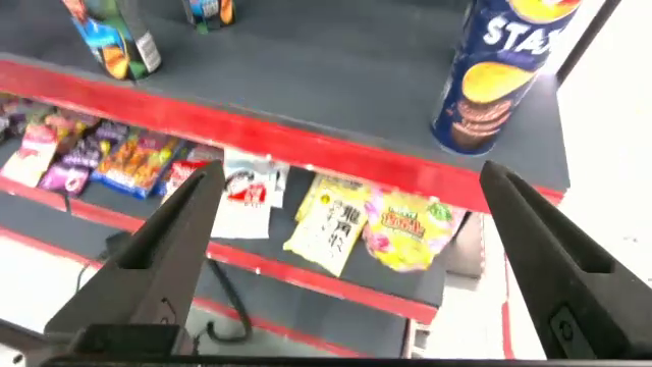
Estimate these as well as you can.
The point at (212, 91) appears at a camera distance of 14.8 in.
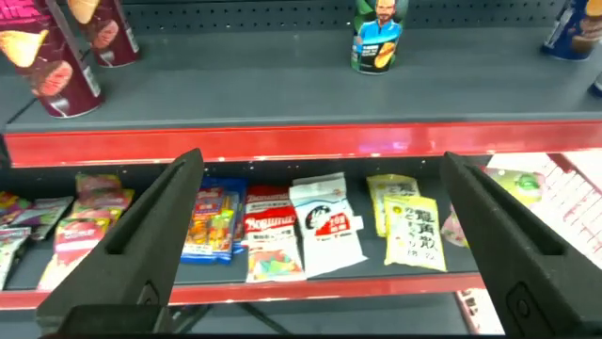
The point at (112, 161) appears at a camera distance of 14.7 in.
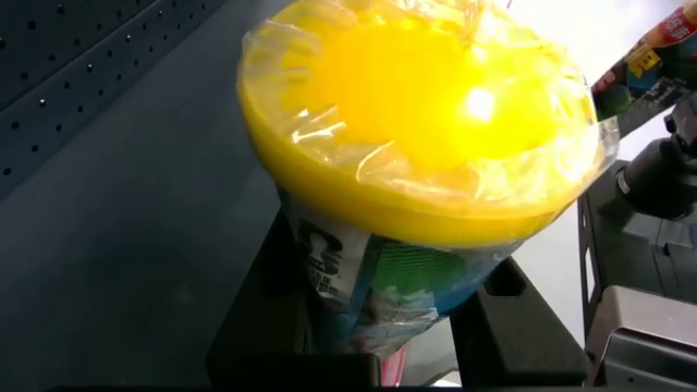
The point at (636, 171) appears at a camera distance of 17.3 in.
